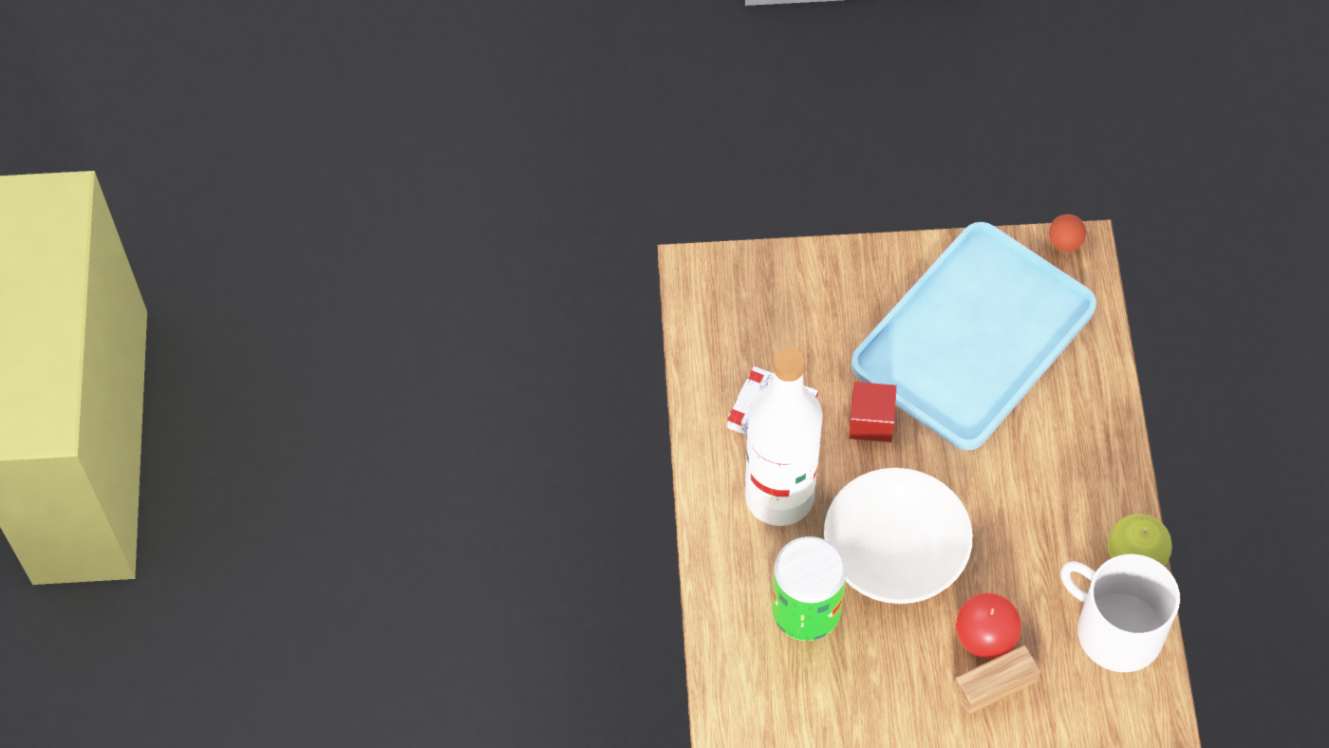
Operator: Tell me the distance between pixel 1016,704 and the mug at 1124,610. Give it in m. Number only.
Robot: 0.16
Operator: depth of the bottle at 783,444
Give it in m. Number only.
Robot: 2.58
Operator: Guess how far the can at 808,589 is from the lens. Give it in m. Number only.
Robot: 2.59
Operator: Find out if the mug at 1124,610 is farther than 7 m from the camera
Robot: No.
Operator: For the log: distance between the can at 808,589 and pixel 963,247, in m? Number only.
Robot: 0.53
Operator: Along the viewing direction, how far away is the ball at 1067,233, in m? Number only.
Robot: 2.88
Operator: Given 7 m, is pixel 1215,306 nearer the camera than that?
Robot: Yes.
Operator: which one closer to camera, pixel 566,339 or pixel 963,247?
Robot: pixel 963,247
